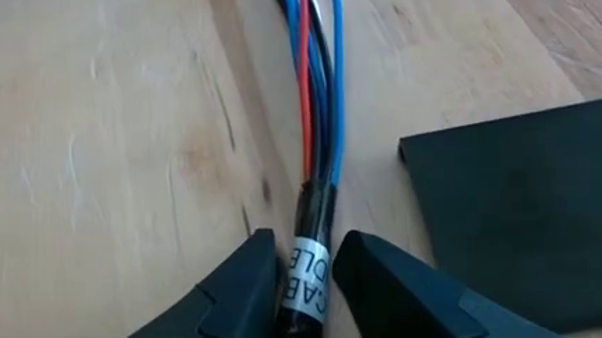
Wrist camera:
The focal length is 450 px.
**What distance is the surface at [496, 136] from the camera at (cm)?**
Roughly 10.3 centimeters.

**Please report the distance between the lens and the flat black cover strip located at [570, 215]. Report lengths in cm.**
Roughly 9.3 centimeters.

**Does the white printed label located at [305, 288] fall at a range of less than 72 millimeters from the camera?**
No.

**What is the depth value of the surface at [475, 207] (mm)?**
Roughly 96 millimeters.

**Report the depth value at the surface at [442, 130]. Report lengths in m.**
Roughly 0.106 meters.

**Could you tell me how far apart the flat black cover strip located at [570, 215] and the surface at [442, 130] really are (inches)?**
Roughly 1.2 inches.

